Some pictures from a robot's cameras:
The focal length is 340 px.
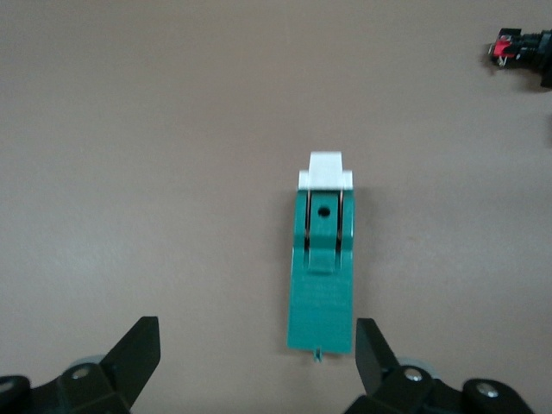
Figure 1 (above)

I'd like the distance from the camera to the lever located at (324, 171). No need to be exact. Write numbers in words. Twenty-three centimetres.
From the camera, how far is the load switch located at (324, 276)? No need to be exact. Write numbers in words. Twenty-three centimetres.
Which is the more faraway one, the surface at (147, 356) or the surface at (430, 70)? The surface at (430, 70).
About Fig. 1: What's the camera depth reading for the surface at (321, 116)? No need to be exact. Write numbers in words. Thirty centimetres.
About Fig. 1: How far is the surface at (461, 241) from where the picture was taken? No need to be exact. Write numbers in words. Twenty-six centimetres.
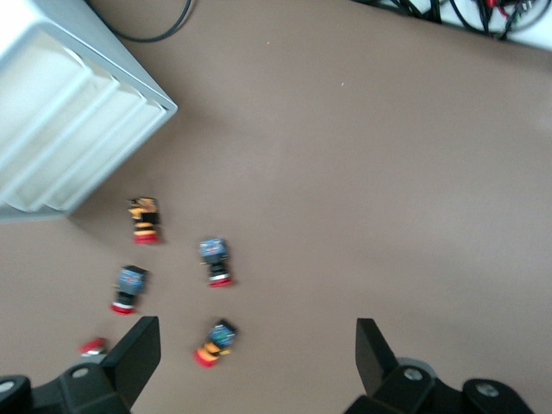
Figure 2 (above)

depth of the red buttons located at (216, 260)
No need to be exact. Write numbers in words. Fifty-four centimetres.
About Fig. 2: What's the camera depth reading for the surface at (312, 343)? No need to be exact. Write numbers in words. Fifty-five centimetres.
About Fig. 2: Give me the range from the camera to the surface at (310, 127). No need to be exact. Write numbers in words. Fifty-four centimetres.
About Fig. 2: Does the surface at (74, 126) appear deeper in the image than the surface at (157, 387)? No.
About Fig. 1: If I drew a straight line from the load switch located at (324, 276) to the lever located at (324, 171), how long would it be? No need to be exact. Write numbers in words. Seven centimetres.
